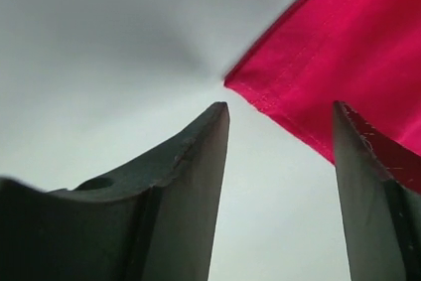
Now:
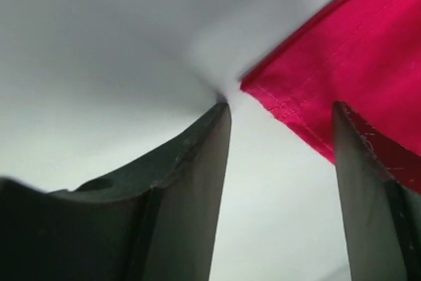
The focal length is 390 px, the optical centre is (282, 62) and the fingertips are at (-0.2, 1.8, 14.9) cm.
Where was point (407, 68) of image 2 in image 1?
[374, 57]
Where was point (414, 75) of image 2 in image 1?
[382, 64]
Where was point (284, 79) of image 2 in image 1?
[261, 74]
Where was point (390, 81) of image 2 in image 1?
[359, 70]
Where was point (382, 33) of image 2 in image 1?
[346, 25]
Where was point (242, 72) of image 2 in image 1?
[225, 70]
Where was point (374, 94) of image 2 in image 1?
[348, 83]
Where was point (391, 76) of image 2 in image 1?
[359, 65]
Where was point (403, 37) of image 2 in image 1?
[366, 28]
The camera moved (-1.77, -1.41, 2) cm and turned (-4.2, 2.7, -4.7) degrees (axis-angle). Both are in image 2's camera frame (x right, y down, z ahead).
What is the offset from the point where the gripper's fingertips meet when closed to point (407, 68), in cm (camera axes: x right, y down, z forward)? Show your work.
Same point in image 1: (374, 57)
Lens distortion: small
With the camera's turn undone = (374, 57) rotated by (4.2, -2.7, 4.7) degrees = (356, 35)
Disparity in x = 356 - 407 = -51 px
Pixels from centre = 356 - 282 = 74 px
Depth = (focal length * move right - pixels from centre * move ahead) / disparity = (390 * (-1.77) - 74 * 2) / (-51) = (-690.3 - 148) / (-51) = -838.3 / (-51) = 16.4 cm
Right of the camera = (x - centre x) * depth / focal length = (407 - 282) * 16.4 / 390 = 5.3 cm
Down from the camera = (y - centre y) * depth / focal length = (68 - 62) * 16.4 / 390 = 0.3 cm
From the fingertips = (right, down, depth) - fingertips = (5.3, 0.3, 16.4) - (-0.2, 1.8, 14.9) = (5.5, -1.5, 1.5) cm
Is that point where the fingertips would close? no
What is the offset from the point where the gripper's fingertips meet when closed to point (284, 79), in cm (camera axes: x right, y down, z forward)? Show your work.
Same point in image 1: (261, 74)
Lens distortion: small
With the camera's turn undone = (261, 74) rotated by (4.2, -2.7, 4.7) degrees = (243, 43)
Disparity in x = 243 - 284 = -41 px
Pixels from centre = 243 - 282 = -39 px
Depth = (focal length * move right - pixels from centre * move ahead) / disparity = (390 * (-1.77) - (-39) * 2) / (-41) = (-690.3 - (-78)) / (-41) = -612.3 / (-41) = 14.9 cm
Right of the camera = (x - centre x) * depth / focal length = (284 - 282) * 14.9 / 390 = 0.1 cm
Down from the camera = (y - centre y) * depth / focal length = (79 - 62) * 14.9 / 390 = 0.6 cm
From the fingertips = (right, down, depth) - fingertips = (0.1, 0.6, 14.9) - (-0.2, 1.8, 14.9) = (0.3, -1.2, 0.0) cm
Is that point where the fingertips would close? maybe
